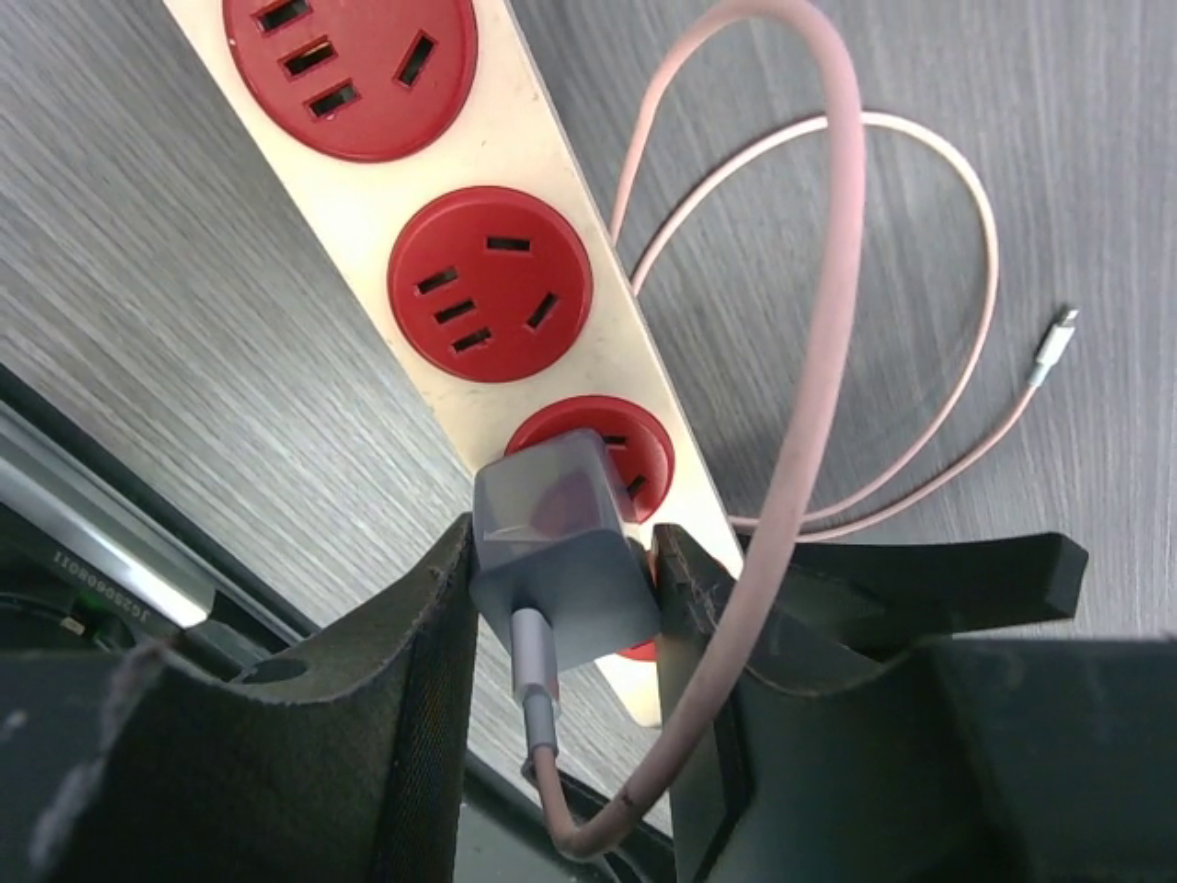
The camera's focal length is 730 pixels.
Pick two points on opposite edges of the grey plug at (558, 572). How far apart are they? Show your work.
Physical size ≈ 4.2 cm
Edge pixels: (515, 454), (590, 660)
Apparent size = √((590 − 515)² + (660 − 454)²) = 219 px
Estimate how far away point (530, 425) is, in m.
0.145
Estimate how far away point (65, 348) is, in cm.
17.6
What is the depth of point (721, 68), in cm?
18.2
